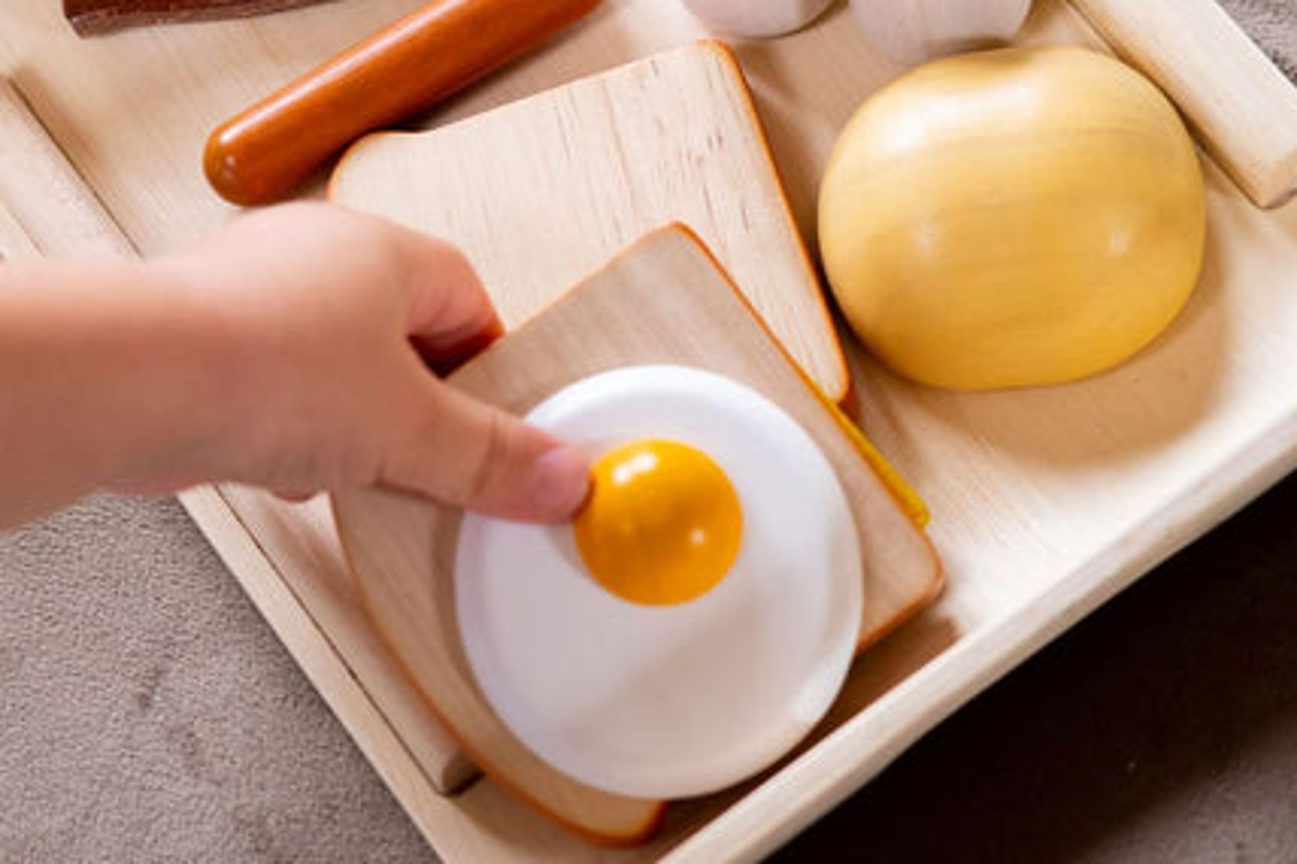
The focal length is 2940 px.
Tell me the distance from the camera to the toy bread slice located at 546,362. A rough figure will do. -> That's 49 centimeters.
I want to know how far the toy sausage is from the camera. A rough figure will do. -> 53 centimeters, roughly.
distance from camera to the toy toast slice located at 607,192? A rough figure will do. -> Somewhere near 52 centimeters.
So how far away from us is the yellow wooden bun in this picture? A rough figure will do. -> The depth is 49 centimeters.
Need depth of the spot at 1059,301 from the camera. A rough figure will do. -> 49 centimeters.
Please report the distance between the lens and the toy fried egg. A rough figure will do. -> 47 centimeters or so.
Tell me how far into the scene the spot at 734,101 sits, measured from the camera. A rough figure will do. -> The depth is 52 centimeters.
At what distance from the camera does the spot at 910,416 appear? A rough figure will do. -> It's 51 centimeters away.
